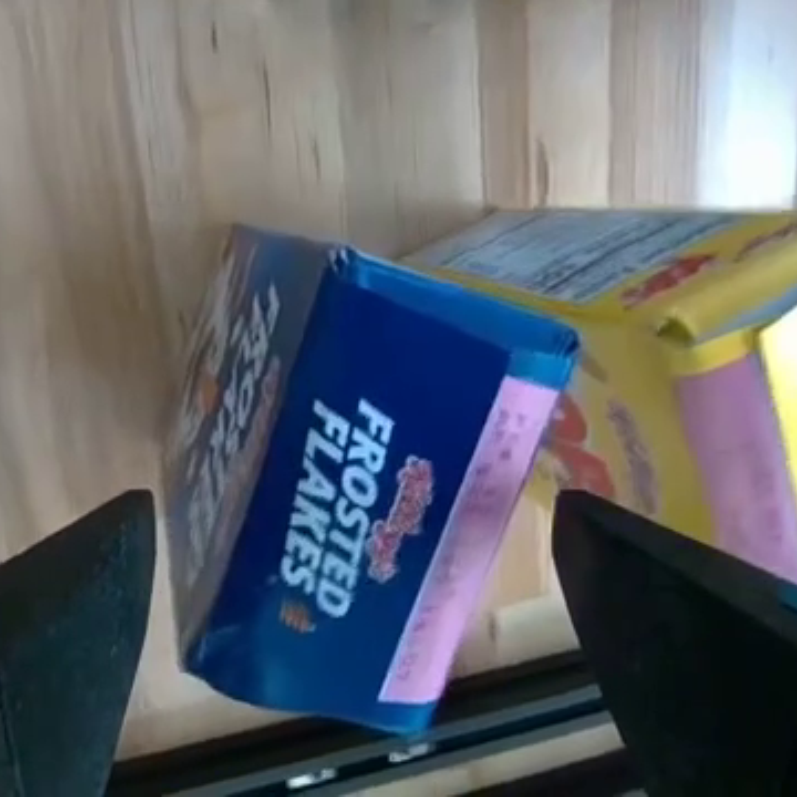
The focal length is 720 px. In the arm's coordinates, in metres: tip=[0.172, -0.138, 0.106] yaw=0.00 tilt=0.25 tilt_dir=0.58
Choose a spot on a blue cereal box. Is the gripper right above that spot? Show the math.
Blue cereal box: pixel (342, 532)
Where the gripper would land: (368, 524)
Gap right in the image ≈ -0.007 m
Gap up in the image ≈ 0.003 m
Image right, in the arm's axes = (cos(yaw), sin(yaw)) = (cos(0.00), sin(0.00)) = (1.000, 0.000)
Image up, in the arm's axes = (-sin(yaw), cos(yaw)) = (0.000, 1.000)
Move = gap right × image right + gap up × image up = -0.007 × (1.000, 0.000) + 0.003 × (0.000, 1.000) = (-0.007, 0.003) m
Goal = tip + move = (0.172, -0.138) + (-0.007, 0.003) = (0.165, -0.135) m
Distance to move = √((-0.007)² + 0.003²) = 0.008 m
Lined up (within 0.02 m)? 0.008 < 0.02, so yes
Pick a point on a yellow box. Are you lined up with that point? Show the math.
Yellow box: pixel (729, 399)
Where the gripper would land: (368, 524)
Gap right in the image ≈ 0.056 m
Gap up in the image ≈ 0.018 m
Image right, in the arm's axes = (cos(yaw), sin(yaw)) = (cos(0.00), sin(0.00)) = (1.000, 0.000)
Image up, in the arm's axes = (-sin(yaw), cos(yaw)) = (0.000, 1.000)
Move = gap right × image right + gap up × image up = 0.056 × (1.000, 0.000) + 0.018 × (0.000, 1.000) = (0.056, 0.018) m
Goal = tip + move = (0.172, -0.138) + (0.056, 0.018) = (0.228, -0.120) m
Distance to move = √(0.056² + 0.018²) = 0.059 m
Lined up (within 0.02 m)? 0.059 ≥ 0.02, so no
